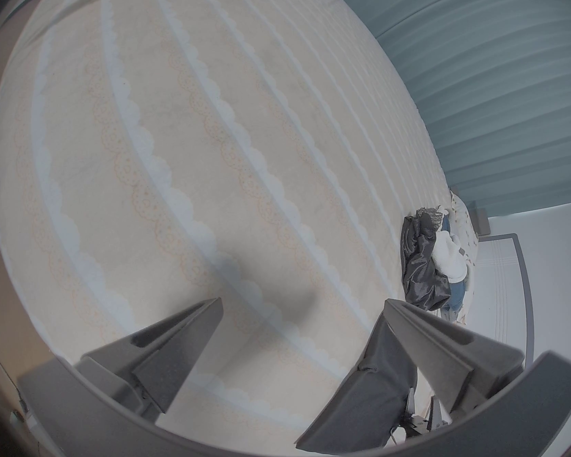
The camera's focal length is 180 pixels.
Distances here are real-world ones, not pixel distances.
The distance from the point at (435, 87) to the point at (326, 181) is 57.0 inches.
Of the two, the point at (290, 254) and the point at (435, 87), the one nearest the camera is the point at (290, 254).
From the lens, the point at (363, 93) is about 11.9 inches away.
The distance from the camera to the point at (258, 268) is 5.7 inches.
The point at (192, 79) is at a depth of 4.8 inches.
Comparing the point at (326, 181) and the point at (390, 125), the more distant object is the point at (390, 125).
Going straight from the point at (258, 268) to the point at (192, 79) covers 7.2 inches.
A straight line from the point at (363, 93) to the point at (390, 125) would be 4.9 inches long.
